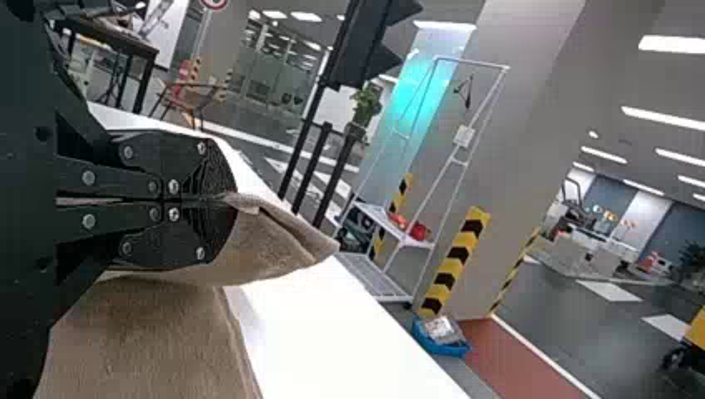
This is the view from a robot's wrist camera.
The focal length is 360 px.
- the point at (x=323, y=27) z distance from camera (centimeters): 816
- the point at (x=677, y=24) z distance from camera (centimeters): 292
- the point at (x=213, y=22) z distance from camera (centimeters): 764
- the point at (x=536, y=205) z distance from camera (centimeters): 246
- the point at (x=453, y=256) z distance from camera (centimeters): 225
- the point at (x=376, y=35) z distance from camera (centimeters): 225
